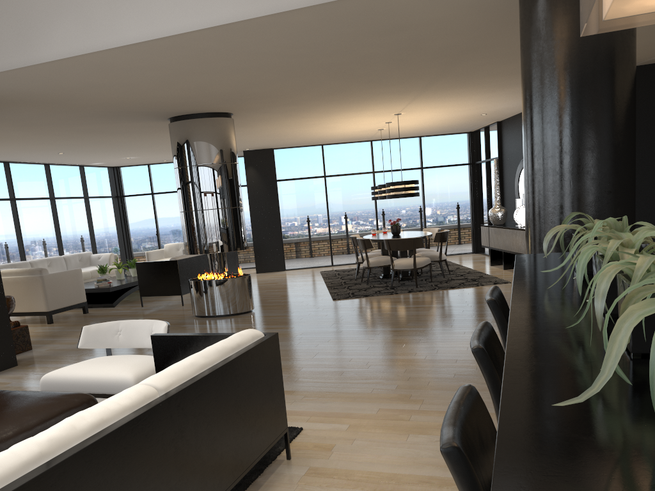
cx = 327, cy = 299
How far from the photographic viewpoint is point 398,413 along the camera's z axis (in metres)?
3.78

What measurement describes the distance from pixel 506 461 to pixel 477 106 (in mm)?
9072

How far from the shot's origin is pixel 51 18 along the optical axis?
444 centimetres

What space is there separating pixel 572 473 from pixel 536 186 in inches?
137

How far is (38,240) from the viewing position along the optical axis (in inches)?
449

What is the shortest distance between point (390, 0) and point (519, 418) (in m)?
3.66

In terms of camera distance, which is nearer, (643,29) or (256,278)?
(643,29)

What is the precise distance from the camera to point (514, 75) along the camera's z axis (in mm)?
6743

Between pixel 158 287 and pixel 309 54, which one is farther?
pixel 158 287

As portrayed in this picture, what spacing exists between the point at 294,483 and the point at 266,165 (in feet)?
34.0

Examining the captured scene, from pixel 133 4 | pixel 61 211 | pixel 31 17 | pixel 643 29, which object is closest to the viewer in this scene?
pixel 133 4

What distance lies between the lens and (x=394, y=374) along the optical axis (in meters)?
4.64

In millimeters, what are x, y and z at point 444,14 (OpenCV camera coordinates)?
(874, -2125, 4206)

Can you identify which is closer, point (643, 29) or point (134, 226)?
point (643, 29)

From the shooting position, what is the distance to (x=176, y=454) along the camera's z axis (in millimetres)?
2194

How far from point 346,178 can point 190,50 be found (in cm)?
835

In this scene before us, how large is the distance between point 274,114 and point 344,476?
6238 millimetres

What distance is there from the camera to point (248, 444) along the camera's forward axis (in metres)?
2.76

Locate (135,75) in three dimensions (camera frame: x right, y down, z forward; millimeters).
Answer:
(-1764, -2061, 5181)

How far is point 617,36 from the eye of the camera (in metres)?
3.64

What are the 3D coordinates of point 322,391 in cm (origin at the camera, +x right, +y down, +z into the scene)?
(-4, 71, 437)

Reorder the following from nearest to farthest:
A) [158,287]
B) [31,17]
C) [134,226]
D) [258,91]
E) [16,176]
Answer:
[31,17] < [258,91] < [158,287] < [16,176] < [134,226]

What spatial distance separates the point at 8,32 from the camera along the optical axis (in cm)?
460
